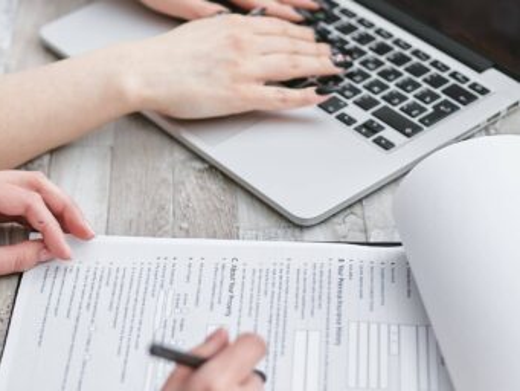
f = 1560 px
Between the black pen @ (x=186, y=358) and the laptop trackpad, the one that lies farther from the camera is the laptop trackpad.
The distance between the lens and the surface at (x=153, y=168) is 130.4 centimeters.
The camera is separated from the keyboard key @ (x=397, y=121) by 129.3 centimeters.
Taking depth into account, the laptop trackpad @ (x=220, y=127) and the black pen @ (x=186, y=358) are 36.5 centimeters apart.
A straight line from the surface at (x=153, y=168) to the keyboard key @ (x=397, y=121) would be 20.6 centimeters long.
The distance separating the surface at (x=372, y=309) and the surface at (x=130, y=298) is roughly 18.0 centimeters.
